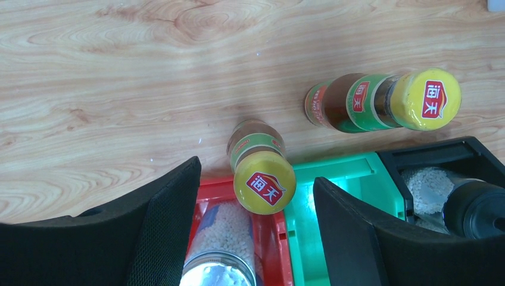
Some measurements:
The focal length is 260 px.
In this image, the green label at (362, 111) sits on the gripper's right.
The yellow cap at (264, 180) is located 0.7 inches from the end effector's fingertips.
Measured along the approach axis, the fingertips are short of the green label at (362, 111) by 1.9 inches.
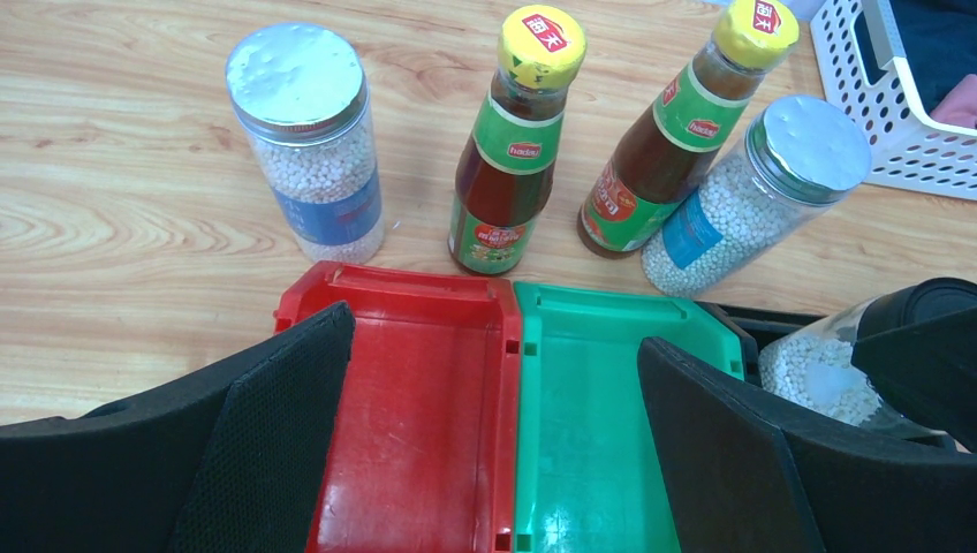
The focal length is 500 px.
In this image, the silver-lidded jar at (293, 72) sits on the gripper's left.
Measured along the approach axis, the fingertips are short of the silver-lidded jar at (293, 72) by 4.7 inches.
